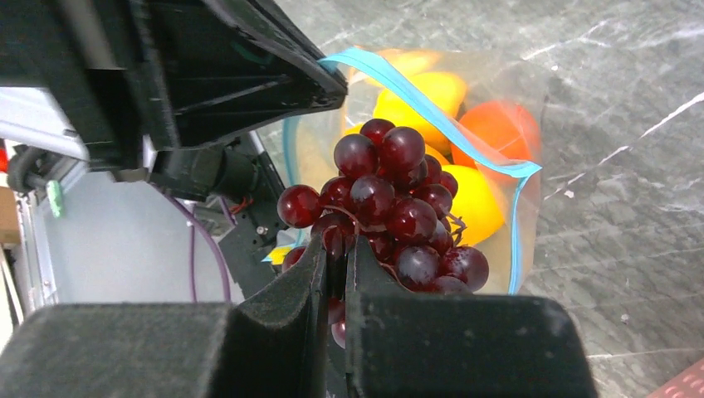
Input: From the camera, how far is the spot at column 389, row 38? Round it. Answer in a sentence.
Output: The spot at column 389, row 38 appears at a camera distance of 44 centimeters.
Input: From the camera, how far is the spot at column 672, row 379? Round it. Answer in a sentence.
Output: The spot at column 672, row 379 appears at a camera distance of 28 centimeters.
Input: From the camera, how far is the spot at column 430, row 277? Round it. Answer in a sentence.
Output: The spot at column 430, row 277 appears at a camera distance of 15 centimeters.
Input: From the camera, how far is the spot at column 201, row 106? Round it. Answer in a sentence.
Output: The spot at column 201, row 106 appears at a camera distance of 14 centimeters.
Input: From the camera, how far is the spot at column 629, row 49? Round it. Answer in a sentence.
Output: The spot at column 629, row 49 appears at a camera distance of 33 centimeters.
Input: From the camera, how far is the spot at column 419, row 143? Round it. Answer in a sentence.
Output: The spot at column 419, row 143 appears at a camera distance of 16 centimeters.
